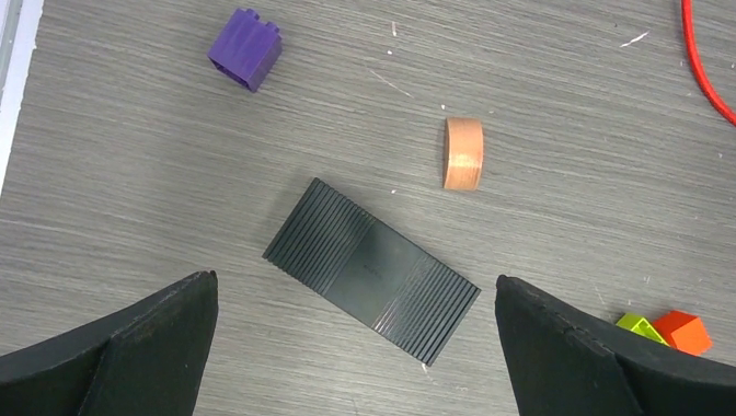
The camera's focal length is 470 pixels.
Operator: Estimate, in the real 3D scene, the distance from the surface at (232, 339) to the surface at (708, 229). Give it in centimeters.
Robot: 37.6cm
Operator: Range to the surface at (351, 231)? Give it in centimeters.
Robot: 32.0cm
Operator: How far off is the surface at (708, 229) from whoever took this picture? Give it in centimeters.
Robot: 37.1cm
Operator: Where along the depth axis is the surface at (232, 339), counting from the camera? Give it in centimeters.
Robot: 33.9cm
Operator: In this photo, does the surface at (555, 99) lie less than 60cm from the point the shot was taken from?
Robot: Yep
